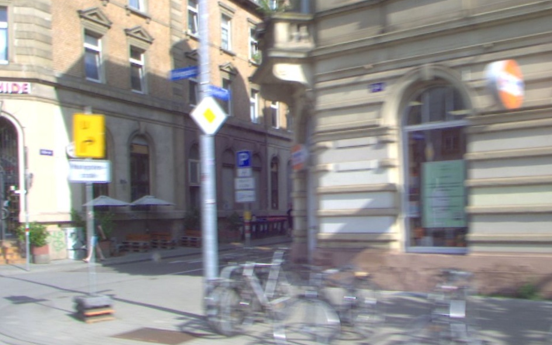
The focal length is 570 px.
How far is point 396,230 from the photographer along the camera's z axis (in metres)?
10.6

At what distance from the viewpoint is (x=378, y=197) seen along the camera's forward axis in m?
10.7

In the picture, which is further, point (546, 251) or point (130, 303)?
point (130, 303)

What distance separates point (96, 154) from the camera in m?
9.20

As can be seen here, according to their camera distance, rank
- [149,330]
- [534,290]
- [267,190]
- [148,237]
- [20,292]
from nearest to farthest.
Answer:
[149,330], [534,290], [20,292], [148,237], [267,190]

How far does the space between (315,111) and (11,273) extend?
10739mm

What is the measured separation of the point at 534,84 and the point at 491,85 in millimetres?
1264

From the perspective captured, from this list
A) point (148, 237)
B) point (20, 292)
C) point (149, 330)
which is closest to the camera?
point (149, 330)

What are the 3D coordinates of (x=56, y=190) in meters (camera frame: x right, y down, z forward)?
(-7.95, 0.68, 21.95)

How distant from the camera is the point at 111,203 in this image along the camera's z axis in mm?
22721

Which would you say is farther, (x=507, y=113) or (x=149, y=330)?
(x=507, y=113)

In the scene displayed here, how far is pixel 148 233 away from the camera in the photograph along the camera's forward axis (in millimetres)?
24521

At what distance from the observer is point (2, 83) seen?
21.3 meters

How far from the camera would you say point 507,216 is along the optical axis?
9196 millimetres

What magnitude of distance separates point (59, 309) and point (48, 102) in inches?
534

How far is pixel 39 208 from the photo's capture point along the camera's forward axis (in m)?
21.3

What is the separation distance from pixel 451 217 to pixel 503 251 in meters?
1.41

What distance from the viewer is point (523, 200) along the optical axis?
356 inches

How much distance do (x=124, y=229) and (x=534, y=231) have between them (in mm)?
19207

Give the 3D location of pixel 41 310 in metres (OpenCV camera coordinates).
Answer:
(-3.93, 2.25, 9.96)

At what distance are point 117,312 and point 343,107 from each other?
5472mm

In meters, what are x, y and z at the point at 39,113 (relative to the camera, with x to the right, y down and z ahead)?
(-8.32, -1.96, 21.56)

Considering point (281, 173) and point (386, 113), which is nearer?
point (386, 113)
